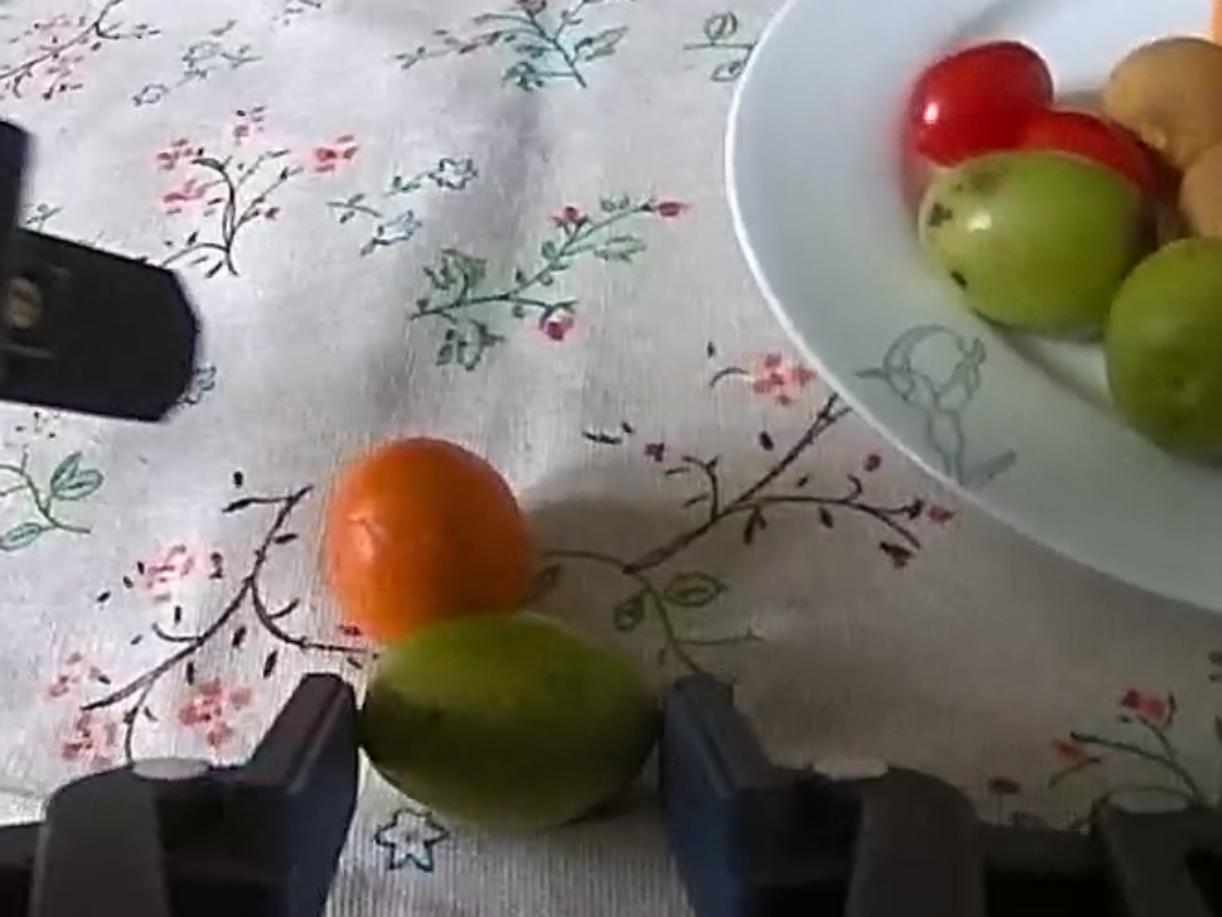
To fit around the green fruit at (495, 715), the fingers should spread 2.9 centimeters.
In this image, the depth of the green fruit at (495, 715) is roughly 13.8 centimeters.
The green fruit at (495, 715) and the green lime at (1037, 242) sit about 10.8 centimeters from each other.
